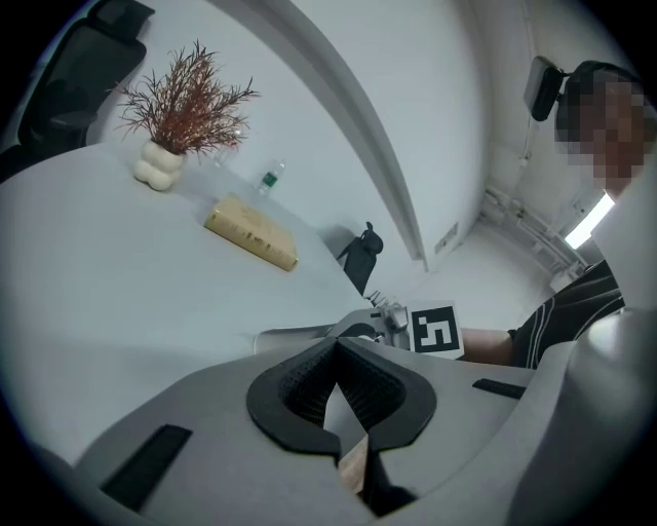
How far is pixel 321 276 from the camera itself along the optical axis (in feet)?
1.765

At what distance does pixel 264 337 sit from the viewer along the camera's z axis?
0.590 ft

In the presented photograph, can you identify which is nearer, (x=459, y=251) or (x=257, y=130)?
(x=257, y=130)

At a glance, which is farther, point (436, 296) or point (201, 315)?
point (436, 296)

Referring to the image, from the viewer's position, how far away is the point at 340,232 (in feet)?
4.090

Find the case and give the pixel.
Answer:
(299, 338)

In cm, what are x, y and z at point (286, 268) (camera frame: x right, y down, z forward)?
(-11.1, 1.6, 37.4)

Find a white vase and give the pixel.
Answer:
[158,167]

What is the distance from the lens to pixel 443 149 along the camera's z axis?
932mm

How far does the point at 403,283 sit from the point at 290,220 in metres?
2.443

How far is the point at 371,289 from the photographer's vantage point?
224.6cm

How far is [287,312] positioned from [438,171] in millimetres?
1550

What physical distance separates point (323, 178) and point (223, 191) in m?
0.632

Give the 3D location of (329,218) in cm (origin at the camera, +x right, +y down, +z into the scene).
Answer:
(-2.1, -32.1, 110.7)

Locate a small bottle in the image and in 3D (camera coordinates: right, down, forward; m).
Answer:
(269, 178), at (-0.317, -0.428, 0.702)

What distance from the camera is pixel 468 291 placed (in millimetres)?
2139

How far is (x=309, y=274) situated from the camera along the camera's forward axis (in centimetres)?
47.2

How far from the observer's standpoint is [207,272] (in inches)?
7.61

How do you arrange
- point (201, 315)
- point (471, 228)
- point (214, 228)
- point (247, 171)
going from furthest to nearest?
point (471, 228) > point (247, 171) > point (214, 228) > point (201, 315)

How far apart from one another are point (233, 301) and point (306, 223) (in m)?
0.909
